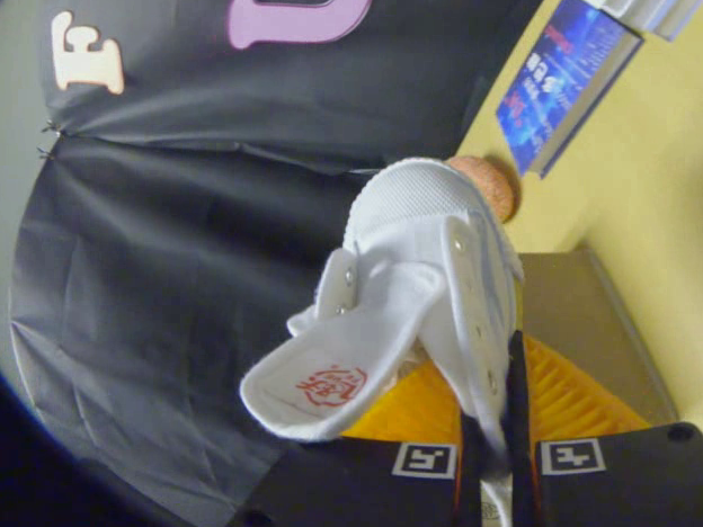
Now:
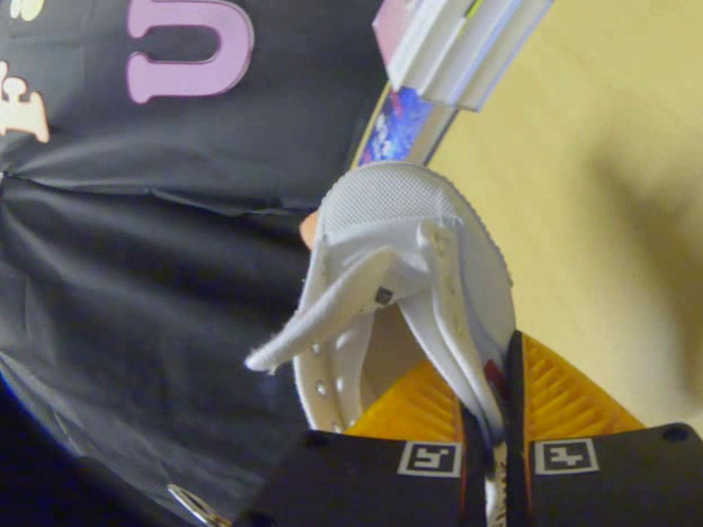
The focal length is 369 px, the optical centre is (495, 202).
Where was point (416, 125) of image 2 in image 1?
[597, 55]
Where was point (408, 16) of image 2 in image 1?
out of view
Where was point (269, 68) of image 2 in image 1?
[390, 16]
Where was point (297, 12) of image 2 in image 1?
out of view
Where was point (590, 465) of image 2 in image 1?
on the gripper
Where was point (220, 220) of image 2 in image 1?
[317, 179]
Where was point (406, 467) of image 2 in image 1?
on the gripper
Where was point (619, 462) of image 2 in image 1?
on the gripper
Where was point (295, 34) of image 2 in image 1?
out of view
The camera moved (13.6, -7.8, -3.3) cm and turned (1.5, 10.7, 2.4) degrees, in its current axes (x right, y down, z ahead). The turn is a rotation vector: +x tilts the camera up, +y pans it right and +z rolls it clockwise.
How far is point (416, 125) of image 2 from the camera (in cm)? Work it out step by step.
In image 1: (597, 55)
Lens distortion: too large to triangulate
Estimated depth ≈ 45.0 cm
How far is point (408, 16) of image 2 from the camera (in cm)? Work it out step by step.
In image 1: out of view, so can't triangulate
Estimated depth ≈ 37.0 cm
